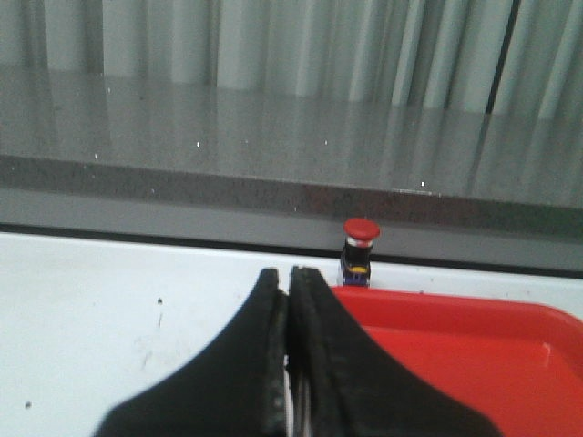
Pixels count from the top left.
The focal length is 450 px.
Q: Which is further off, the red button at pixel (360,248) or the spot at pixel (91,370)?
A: the red button at pixel (360,248)
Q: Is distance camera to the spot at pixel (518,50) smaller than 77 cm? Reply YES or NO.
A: NO
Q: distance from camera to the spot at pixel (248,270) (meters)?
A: 0.521 m
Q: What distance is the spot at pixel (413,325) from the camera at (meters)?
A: 0.436 m
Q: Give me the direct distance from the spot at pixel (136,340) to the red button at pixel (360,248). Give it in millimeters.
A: 232 mm
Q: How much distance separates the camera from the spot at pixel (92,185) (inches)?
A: 20.9 in
